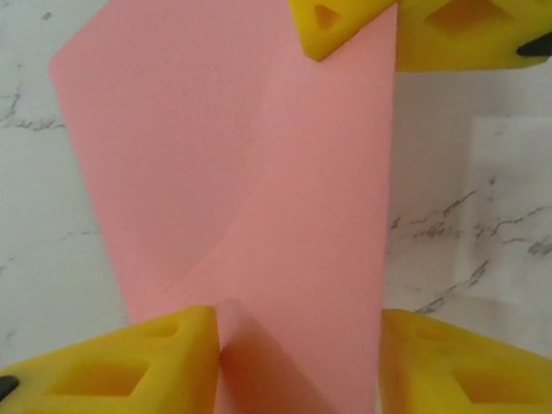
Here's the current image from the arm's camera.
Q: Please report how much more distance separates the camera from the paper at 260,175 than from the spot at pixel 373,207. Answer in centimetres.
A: 2.4 cm.
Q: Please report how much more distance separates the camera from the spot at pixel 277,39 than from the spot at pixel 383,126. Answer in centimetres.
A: 2.9 cm.
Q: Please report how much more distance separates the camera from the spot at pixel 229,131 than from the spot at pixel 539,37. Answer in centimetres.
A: 4.0 cm.
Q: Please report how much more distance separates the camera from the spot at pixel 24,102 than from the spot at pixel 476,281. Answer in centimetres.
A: 5.1 cm.
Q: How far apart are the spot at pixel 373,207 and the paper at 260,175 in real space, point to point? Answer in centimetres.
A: 3.1 cm.
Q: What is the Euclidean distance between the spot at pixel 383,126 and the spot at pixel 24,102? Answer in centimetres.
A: 13.3 cm.
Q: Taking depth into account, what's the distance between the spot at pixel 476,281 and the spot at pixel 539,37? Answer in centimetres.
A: 5.7 cm.
